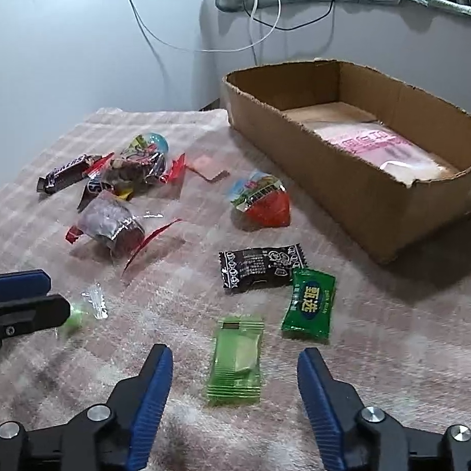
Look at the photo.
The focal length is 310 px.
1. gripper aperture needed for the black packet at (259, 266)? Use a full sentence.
The black packet at (259, 266) is approximately 0.9 inches in width.
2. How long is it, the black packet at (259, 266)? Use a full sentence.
The actual length of the black packet at (259, 266) is close to 2.0 inches.
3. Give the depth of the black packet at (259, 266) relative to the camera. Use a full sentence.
The camera is separated from the black packet at (259, 266) by 7.2 inches.
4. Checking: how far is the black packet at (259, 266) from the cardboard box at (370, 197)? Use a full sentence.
Between the black packet at (259, 266) and the cardboard box at (370, 197), the distance is 2.9 inches.
